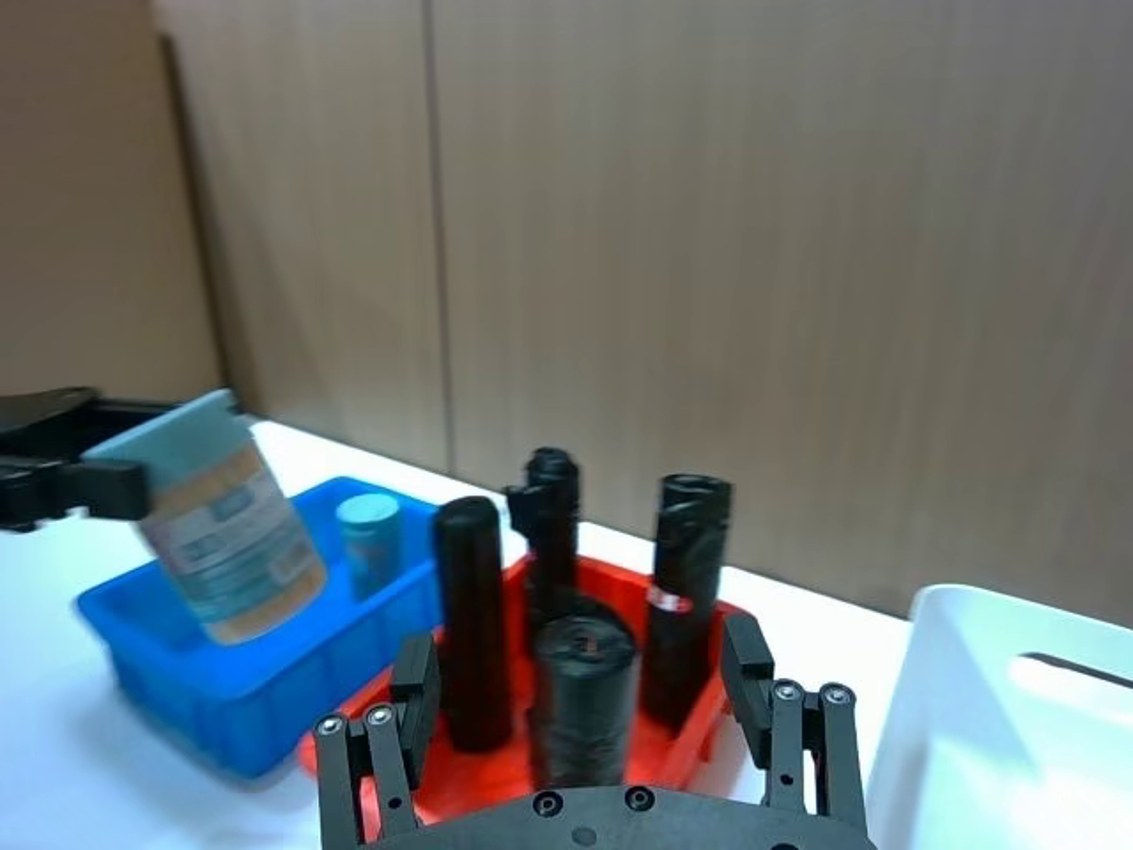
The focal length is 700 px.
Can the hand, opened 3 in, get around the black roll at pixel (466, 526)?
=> Yep.
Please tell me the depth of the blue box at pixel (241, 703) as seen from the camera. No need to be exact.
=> Around 39 cm.
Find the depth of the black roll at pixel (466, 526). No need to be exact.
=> It's 38 cm away.
